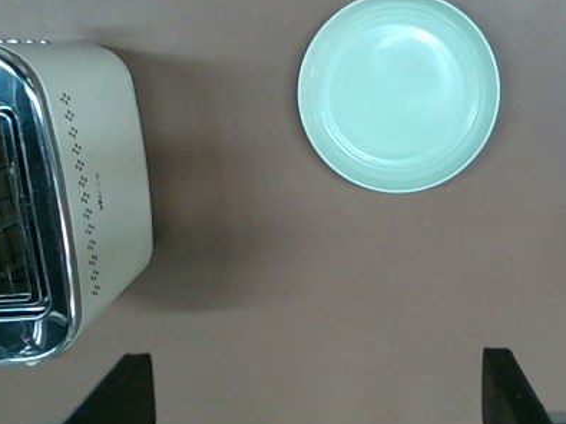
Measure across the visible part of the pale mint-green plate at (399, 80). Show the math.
Actual size: about 20.0 cm
Opposite edges: (298, 92), (499, 92)
Apparent size = 499 - 298 = 201 px
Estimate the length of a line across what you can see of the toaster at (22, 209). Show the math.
Actual size: about 25.2 cm
Opposite edges: (22, 39), (22, 361)
Apparent size = 361 - 39 = 322 px
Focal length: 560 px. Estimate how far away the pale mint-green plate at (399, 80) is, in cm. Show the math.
Depth = focal length * actual size / apparent size = 560 * 20.0 / 201 = 55.7 cm
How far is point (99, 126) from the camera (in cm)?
47.1
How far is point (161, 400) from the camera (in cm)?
63.9
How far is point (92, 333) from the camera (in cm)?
62.3
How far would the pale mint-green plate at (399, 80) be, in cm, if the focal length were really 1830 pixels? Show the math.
Depth = focal length * actual size / apparent size = 1830 * 20.0 / 201 = 182.1 cm
